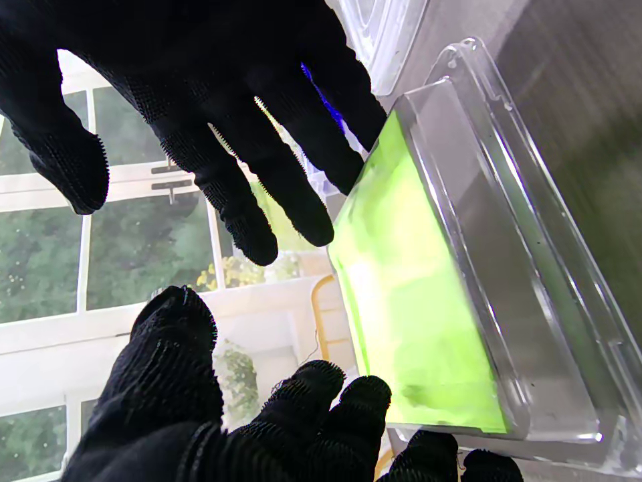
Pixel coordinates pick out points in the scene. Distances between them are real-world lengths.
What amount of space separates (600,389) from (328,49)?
0.526 feet

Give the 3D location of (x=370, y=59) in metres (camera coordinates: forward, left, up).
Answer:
(0.292, -0.038, 0.140)

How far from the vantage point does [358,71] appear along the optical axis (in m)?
0.180

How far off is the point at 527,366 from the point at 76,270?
63.1cm

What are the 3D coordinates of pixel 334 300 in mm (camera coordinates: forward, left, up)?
(611, -21, -101)

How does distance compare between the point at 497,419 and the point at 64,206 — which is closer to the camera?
the point at 497,419

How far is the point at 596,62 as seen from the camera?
0.125 meters

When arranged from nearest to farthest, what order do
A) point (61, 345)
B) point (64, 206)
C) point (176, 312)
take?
point (176, 312)
point (61, 345)
point (64, 206)

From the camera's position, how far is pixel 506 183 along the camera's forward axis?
10.4cm

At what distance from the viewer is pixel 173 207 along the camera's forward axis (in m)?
0.635

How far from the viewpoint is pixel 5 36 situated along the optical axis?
11.4cm

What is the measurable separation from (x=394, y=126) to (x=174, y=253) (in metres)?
0.535

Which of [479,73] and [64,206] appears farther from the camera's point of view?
[64,206]

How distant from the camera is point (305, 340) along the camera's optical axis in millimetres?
575

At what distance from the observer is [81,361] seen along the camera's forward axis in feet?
1.603

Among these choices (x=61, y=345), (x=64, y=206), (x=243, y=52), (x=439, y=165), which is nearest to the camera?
(x=439, y=165)

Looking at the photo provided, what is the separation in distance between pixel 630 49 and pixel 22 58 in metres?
0.190

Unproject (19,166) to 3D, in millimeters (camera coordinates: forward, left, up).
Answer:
(641, 545, 135)

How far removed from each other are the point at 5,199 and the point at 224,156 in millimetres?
652

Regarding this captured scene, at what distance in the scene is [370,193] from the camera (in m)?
0.148

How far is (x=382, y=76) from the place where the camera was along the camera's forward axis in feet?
0.915

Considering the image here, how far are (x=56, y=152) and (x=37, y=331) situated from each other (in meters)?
0.515

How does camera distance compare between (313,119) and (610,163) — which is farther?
(313,119)
